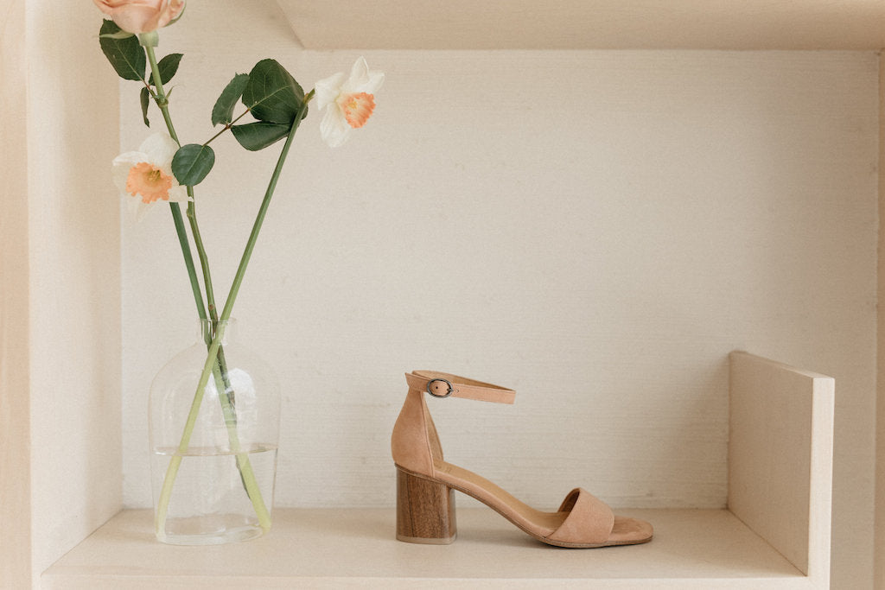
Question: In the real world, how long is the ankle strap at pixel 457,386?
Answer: 9.6 cm.

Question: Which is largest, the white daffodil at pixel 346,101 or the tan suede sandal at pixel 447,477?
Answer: The tan suede sandal.

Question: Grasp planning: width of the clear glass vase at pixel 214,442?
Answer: 10.9 cm.

